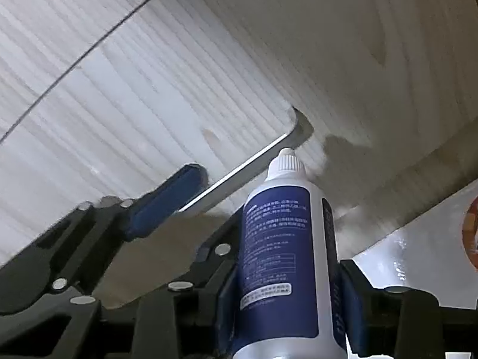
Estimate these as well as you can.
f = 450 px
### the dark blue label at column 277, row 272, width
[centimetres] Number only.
2.1

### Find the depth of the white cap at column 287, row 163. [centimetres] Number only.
16.3

